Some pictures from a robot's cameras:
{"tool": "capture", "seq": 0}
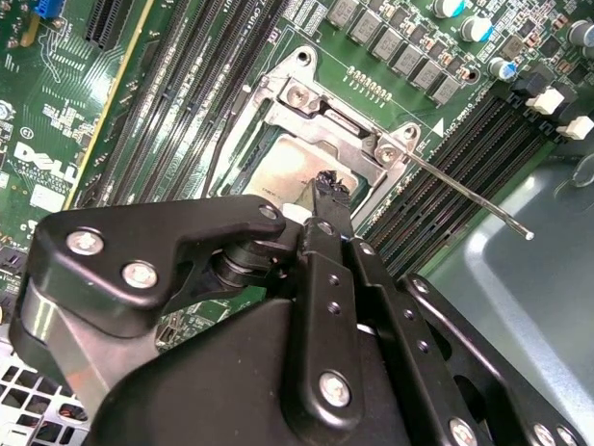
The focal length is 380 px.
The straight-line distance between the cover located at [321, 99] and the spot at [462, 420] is twelve centimetres.
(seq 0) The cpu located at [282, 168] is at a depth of sixteen centimetres.
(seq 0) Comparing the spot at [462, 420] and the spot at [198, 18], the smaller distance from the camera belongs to the spot at [462, 420].
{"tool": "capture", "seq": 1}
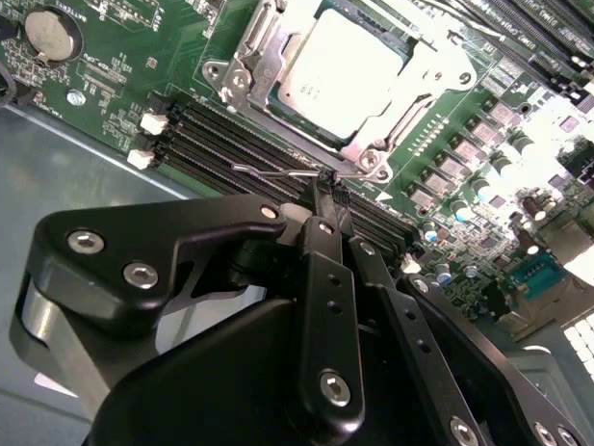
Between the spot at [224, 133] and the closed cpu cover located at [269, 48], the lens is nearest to the closed cpu cover located at [269, 48].
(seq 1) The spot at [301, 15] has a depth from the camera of fifteen centimetres.
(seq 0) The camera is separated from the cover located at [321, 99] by fifteen centimetres.
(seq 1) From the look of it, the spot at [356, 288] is eleven centimetres from the camera.
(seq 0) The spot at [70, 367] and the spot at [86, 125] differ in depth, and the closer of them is the spot at [70, 367].
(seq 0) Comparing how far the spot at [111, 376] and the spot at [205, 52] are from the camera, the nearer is the spot at [111, 376].
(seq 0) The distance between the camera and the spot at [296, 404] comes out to six centimetres.
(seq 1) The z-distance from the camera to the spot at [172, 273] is seven centimetres.
